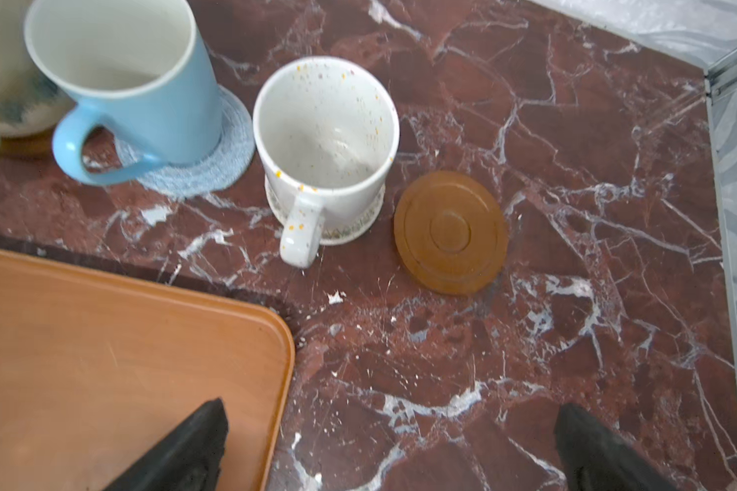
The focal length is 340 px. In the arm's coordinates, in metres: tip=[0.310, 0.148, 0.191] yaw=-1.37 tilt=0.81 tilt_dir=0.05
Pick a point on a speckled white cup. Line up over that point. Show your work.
Speckled white cup: at (324, 143)
Spot straight below the gripper: (345, 374)
Error right in the picture ~ -0.025 m
Error up in the picture ~ 0.181 m
Picture right, in the arm's axes = (cos(yaw), sin(yaw)) = (cos(-1.37), sin(-1.37)) = (0.199, -0.980)
Picture up, in the arm's axes = (-sin(yaw), cos(yaw)) = (0.980, 0.199)
Move = error right * picture right + error up * picture up = -0.025 * (0.199, -0.980) + 0.181 * (0.980, 0.199) = (0.172, 0.061) m
Target = tip + move = (0.310, 0.148) + (0.172, 0.061) = (0.482, 0.209) m
Distance to move = sqrt(0.172**2 + 0.061**2) = 0.182 m
Lined up already (within 0.02 m)? 0.182 >= 0.02, so no
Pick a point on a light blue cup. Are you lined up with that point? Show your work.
Light blue cup: at (124, 62)
Spot straight below the gripper: (345, 374)
Error right in the picture ~ -0.168 m
Error up in the picture ~ 0.202 m
Picture right, in the arm's axes = (cos(yaw), sin(yaw)) = (cos(-1.37), sin(-1.37)) = (0.199, -0.980)
Picture up, in the arm's axes = (-sin(yaw), cos(yaw)) = (0.980, 0.199)
Move = error right * picture right + error up * picture up = -0.168 * (0.199, -0.980) + 0.202 * (0.980, 0.199) = (0.165, 0.205) m
Target = tip + move = (0.310, 0.148) + (0.165, 0.205) = (0.475, 0.353) m
Distance to move = sqrt(0.165**2 + 0.205**2) = 0.263 m
Lined up (within 0.02 m)? 0.263 >= 0.02, so no
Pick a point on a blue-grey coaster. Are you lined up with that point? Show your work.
Blue-grey coaster: at (211, 169)
Spot straight below the gripper: (345, 374)
Error right in the picture ~ -0.119 m
Error up in the picture ~ 0.153 m
Picture right, in the arm's axes = (cos(yaw), sin(yaw)) = (cos(-1.37), sin(-1.37)) = (0.199, -0.980)
Picture up, in the arm's axes = (-sin(yaw), cos(yaw)) = (0.980, 0.199)
Move = error right * picture right + error up * picture up = -0.119 * (0.199, -0.980) + 0.153 * (0.980, 0.199) = (0.126, 0.147) m
Target = tip + move = (0.310, 0.148) + (0.126, 0.147) = (0.436, 0.295) m
Distance to move = sqrt(0.126**2 + 0.147**2) = 0.194 m
Lined up (within 0.02 m)? 0.194 >= 0.02, so no
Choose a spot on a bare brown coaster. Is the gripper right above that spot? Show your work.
Bare brown coaster: at (451, 231)
Spot straight below the gripper: (345, 374)
Error right in the picture ~ 0.091 m
Error up in the picture ~ 0.113 m
Picture right, in the arm's axes = (cos(yaw), sin(yaw)) = (cos(-1.37), sin(-1.37)) = (0.199, -0.980)
Picture up, in the arm's axes = (-sin(yaw), cos(yaw)) = (0.980, 0.199)
Move = error right * picture right + error up * picture up = 0.091 * (0.199, -0.980) + 0.113 * (0.980, 0.199) = (0.129, -0.067) m
Target = tip + move = (0.310, 0.148) + (0.129, -0.067) = (0.439, 0.081) m
Distance to move = sqrt(0.129**2 + (-0.067)**2) = 0.145 m
Lined up (within 0.02 m)? 0.145 >= 0.02, so no
